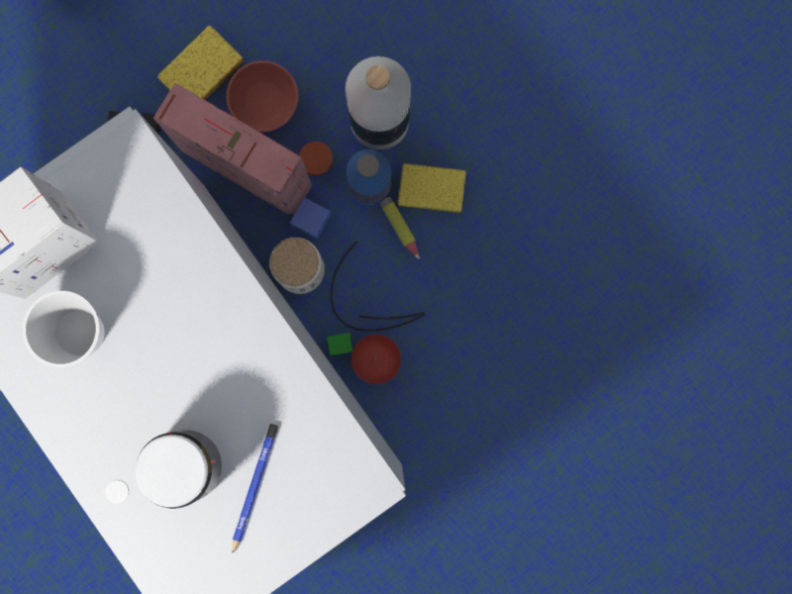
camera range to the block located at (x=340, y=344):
7 ft
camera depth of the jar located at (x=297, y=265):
7 ft
